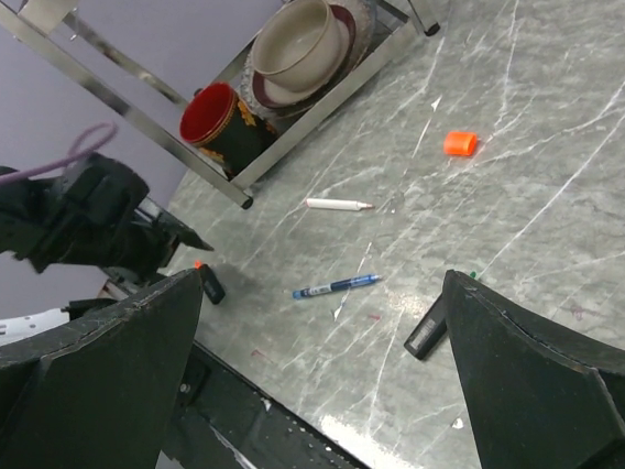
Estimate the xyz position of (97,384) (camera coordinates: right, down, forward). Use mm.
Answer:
(-43, 30, 89)

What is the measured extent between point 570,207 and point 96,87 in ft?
1.76

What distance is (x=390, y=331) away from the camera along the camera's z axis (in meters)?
0.45

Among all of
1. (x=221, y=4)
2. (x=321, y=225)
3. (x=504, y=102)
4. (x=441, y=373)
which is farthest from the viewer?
(x=221, y=4)

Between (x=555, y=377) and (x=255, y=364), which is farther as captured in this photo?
(x=255, y=364)

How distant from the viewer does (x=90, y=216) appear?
0.45m

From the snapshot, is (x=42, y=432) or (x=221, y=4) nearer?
(x=42, y=432)

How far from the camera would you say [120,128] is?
2.668 feet

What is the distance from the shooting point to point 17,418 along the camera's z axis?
0.07 meters

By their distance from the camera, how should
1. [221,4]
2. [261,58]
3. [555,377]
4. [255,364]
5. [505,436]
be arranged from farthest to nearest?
1. [221,4]
2. [261,58]
3. [255,364]
4. [505,436]
5. [555,377]

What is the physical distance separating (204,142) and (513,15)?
17.65 inches

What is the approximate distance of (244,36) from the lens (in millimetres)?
945

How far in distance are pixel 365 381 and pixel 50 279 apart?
63.3 cm

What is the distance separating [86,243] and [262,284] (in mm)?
225

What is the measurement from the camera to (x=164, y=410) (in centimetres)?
12.2

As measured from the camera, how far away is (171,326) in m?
0.13

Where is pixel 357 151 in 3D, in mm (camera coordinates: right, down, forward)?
(63, -117, 605)

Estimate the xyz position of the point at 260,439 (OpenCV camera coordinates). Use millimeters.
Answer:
(-57, 227, 483)

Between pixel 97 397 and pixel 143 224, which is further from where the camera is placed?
pixel 143 224

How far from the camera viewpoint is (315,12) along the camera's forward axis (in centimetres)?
67.0

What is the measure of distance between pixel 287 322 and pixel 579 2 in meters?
0.52

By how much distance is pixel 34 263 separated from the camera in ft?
1.44

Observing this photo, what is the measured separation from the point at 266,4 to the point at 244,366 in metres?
0.80
